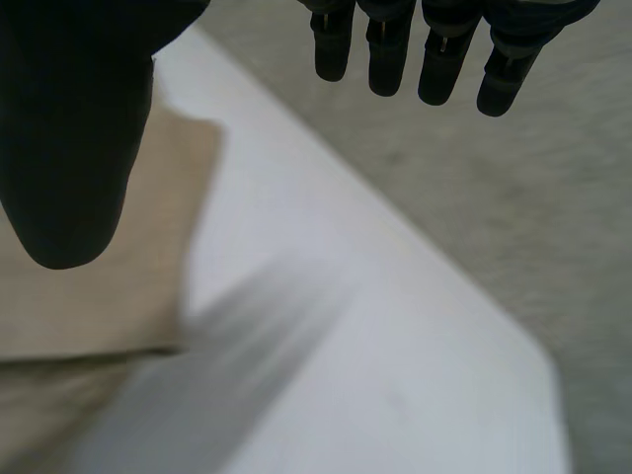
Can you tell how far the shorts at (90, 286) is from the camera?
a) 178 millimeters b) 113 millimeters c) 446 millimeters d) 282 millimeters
d) 282 millimeters

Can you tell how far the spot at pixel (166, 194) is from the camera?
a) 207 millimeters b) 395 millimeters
b) 395 millimeters

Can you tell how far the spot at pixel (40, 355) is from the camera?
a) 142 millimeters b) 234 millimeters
b) 234 millimeters

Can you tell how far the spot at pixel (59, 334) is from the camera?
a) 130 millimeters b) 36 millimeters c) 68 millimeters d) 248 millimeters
d) 248 millimeters

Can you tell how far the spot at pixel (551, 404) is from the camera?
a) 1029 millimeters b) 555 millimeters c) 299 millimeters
b) 555 millimeters

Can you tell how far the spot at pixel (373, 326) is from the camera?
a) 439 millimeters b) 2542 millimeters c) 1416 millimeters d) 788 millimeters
a) 439 millimeters

